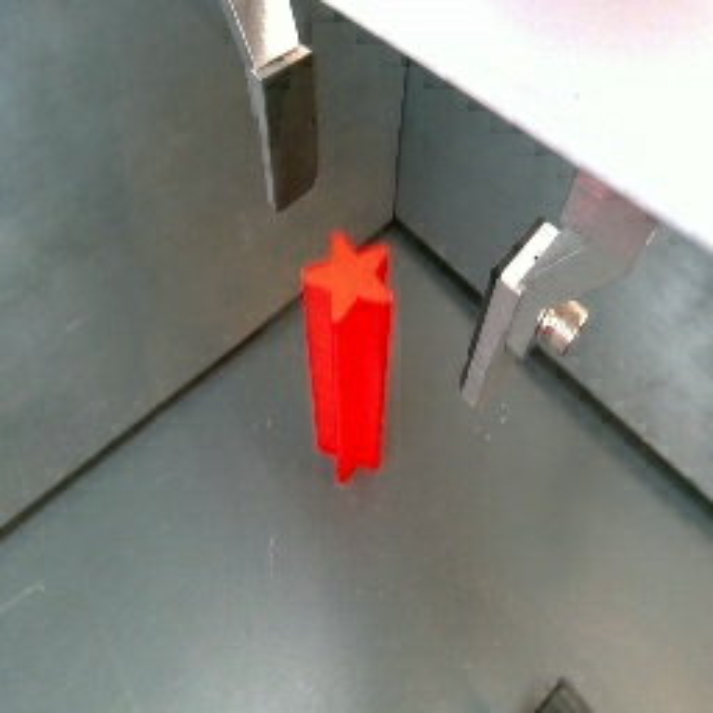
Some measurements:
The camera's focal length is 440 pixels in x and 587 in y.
Measure point x=71, y=380 to point x=176, y=215, straight line.
[A] 2 inches [B] 3 inches
B
Where along the depth axis is point x=176, y=215, counting from the camera?
[A] 10 inches [B] 40 inches [C] 25 inches [D] 16 inches
A
Need depth of point x=416, y=494 from the camera.
[A] 3 inches [B] 9 inches [C] 2 inches [D] 5 inches
B
Tell me how far into the scene point x=160, y=466 sits, measured from the camera.
[A] 18 inches [B] 9 inches
B
Which of these two is further from the camera: point x=288, y=686, point x=499, y=32?
[A] point x=499, y=32 [B] point x=288, y=686
B
Quick one: depth of point x=71, y=380?
[A] 14 inches [B] 6 inches [C] 9 inches [D] 4 inches
C
Depth of point x=73, y=371 from the viewer?
[A] 9 inches [B] 36 inches [C] 18 inches
A
Could you tell me how far apart point x=499, y=32 and point x=160, y=466 really are?
[A] 1 inch [B] 4 inches [C] 9 inches [D] 2 inches
C
